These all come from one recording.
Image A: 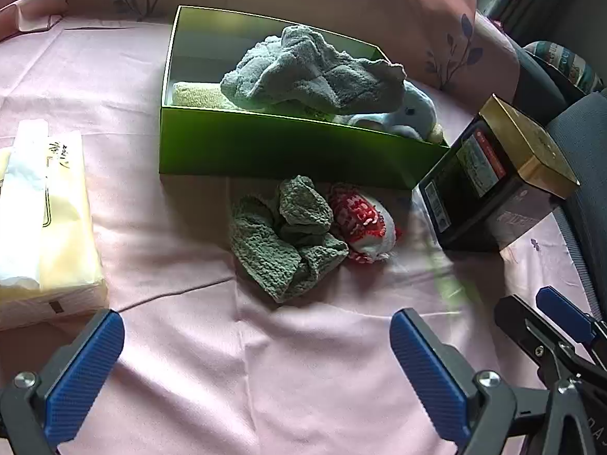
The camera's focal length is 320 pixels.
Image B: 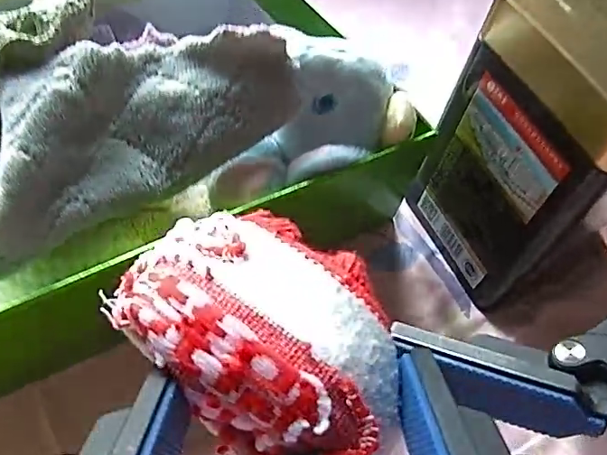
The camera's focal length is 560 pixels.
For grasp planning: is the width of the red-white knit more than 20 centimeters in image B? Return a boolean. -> false
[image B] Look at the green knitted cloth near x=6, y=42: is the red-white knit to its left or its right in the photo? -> right
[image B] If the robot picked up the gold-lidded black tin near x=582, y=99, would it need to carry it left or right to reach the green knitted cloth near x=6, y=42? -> left
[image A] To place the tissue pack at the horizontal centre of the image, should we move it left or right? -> right
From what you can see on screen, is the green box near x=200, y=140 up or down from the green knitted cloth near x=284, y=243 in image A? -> up
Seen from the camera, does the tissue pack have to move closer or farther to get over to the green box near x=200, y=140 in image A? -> farther
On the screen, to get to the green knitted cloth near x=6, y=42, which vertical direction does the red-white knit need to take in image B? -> up
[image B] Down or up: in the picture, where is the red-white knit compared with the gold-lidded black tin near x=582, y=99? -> down
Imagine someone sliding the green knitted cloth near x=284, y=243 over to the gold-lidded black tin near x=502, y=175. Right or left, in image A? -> right
